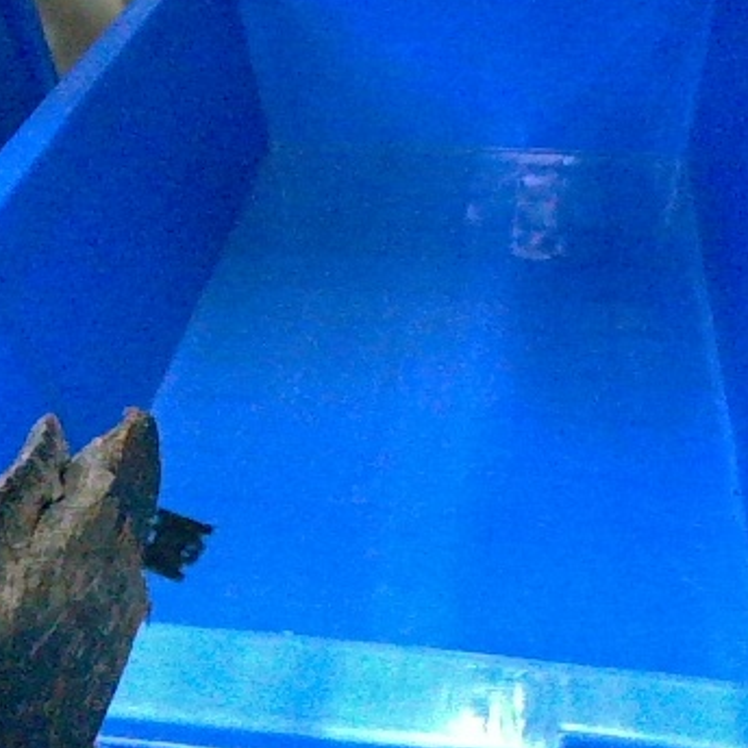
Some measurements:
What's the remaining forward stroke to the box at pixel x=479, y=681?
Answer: 1.7 inches
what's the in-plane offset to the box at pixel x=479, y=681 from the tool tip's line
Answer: left by 0.1 inches, down by 4.3 inches
